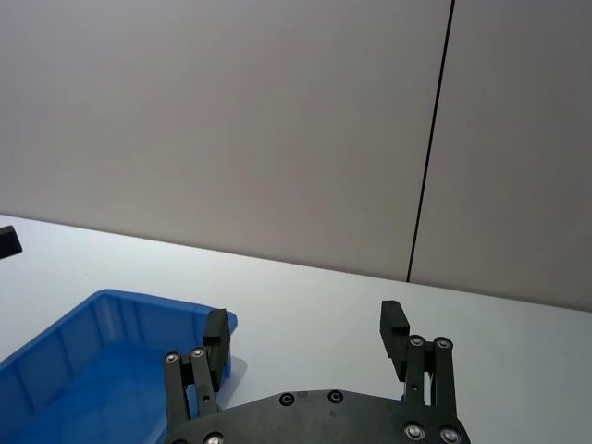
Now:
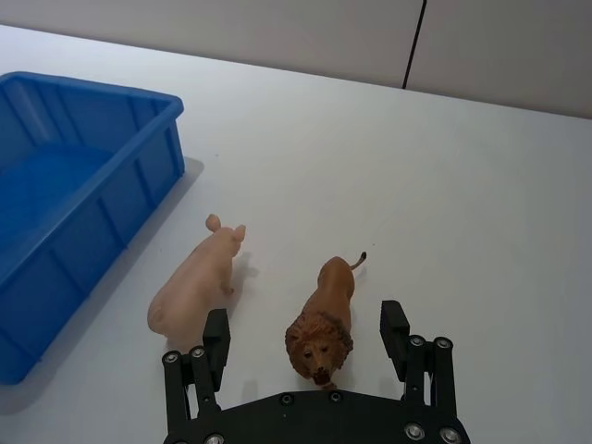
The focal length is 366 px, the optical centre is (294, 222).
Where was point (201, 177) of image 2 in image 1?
[245, 376]
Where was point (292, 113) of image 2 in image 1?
[318, 309]
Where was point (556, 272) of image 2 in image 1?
out of view
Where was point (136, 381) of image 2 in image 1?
out of view
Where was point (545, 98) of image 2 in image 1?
[529, 290]
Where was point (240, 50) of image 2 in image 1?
[270, 249]
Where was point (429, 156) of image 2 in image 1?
hidden
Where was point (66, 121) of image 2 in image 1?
[134, 327]
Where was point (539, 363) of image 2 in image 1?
out of view
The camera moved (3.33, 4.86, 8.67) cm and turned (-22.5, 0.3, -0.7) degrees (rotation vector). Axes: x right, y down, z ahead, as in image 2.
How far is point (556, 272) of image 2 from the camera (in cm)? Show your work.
Same point in image 1: out of view, so can't triangulate
Estimated depth ≈ 28.0 cm
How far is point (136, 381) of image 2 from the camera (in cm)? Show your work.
Same point in image 1: out of view, so can't triangulate
Estimated depth ≈ 21.7 cm
